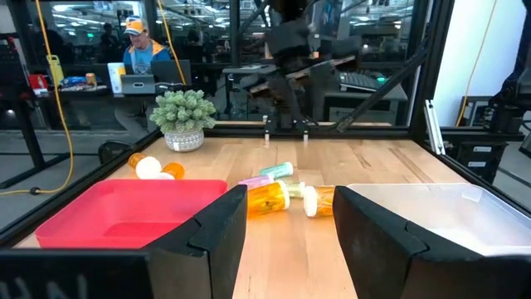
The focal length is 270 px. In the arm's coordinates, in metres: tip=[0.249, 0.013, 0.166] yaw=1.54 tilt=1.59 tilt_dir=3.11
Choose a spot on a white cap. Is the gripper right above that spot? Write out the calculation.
White cap: at (310, 193)
Going straight down, the gripper lands: below the picture
Error right in the picture ≈ 0.056 m
Error up in the picture ≈ 0.267 m
Picture right, in the arm's axes = (cos(yaw), sin(yaw)) = (cos(1.54), sin(1.54)) = (0.031, 1.000)
Picture up, in the arm's axes = (-sin(yaw), cos(yaw)) = (-1.000, 0.031)
Move = error right × picture right + error up × picture up = 0.056 × (0.031, 1.000) + 0.267 × (-1.000, 0.031) = (-0.265, 0.064) m
Target = tip + move = (0.249, 0.013) + (-0.265, 0.064) = (-0.016, 0.077) m
Distance to move = √((-0.265)² + 0.064²) = 0.273 m
Lined up (within 0.02 m)? 0.273 ≥ 0.02, so no
